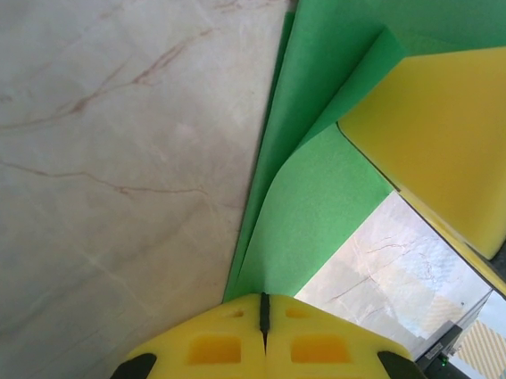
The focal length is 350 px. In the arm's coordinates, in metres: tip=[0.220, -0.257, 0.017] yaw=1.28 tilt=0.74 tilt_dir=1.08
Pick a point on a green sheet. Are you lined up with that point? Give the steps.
Green sheet: at (436, 9)
Going straight down, the gripper lands at: (256, 306)
Offset right in the picture ≈ 0.058 m
Offset up in the picture ≈ 0.068 m
Picture right, in the arm's axes = (cos(yaw), sin(yaw)) = (cos(1.28), sin(1.28)) = (0.287, 0.958)
Picture up, in the arm's axes = (-sin(yaw), cos(yaw)) = (-0.958, 0.287)
Move = offset right · picture right + offset up · picture up = 0.058 · (0.287, 0.958) + 0.068 · (-0.958, 0.287) = (-0.048, 0.075) m
Goal = tip + move = (0.220, -0.257) + (-0.048, 0.075) = (0.172, -0.182) m
Length of the move = √((-0.048)² + 0.075²) = 0.089 m
Lined up (within 0.02 m)? 0.089 ≥ 0.02, so no
